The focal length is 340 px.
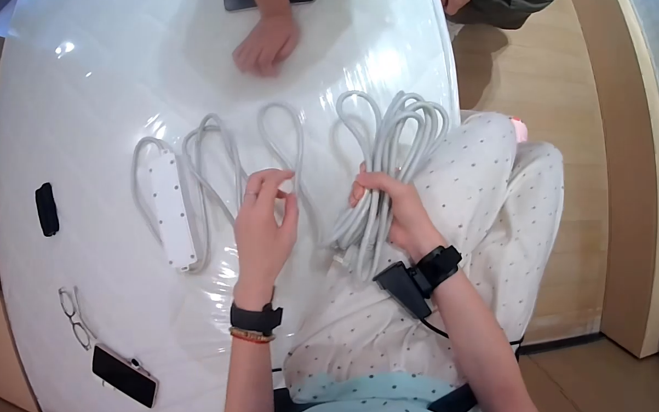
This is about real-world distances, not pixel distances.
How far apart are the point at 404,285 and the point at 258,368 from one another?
7.65 inches

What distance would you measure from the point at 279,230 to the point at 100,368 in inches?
22.01

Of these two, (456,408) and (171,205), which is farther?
(171,205)

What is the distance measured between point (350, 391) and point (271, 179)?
255 mm

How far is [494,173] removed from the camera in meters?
0.414

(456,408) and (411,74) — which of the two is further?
(411,74)

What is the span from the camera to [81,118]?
0.549m

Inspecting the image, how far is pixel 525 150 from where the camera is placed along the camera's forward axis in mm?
498

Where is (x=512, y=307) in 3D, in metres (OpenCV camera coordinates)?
(0.252, 0.131, 0.397)

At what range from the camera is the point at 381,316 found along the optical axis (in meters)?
0.395

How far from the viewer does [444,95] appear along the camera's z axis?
0.478m

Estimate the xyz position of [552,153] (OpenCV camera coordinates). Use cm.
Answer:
(36.9, -10.5, 47.3)

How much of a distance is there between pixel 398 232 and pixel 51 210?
705 millimetres

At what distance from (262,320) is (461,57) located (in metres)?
0.932

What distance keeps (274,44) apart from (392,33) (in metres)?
0.178

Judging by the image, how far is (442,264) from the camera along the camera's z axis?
357 millimetres

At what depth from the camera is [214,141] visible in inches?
19.46

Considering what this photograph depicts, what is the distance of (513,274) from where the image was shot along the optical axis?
0.408 meters

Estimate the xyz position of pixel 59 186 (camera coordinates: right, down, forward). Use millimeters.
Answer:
(-581, -74, 557)

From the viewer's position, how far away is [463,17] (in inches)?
27.97
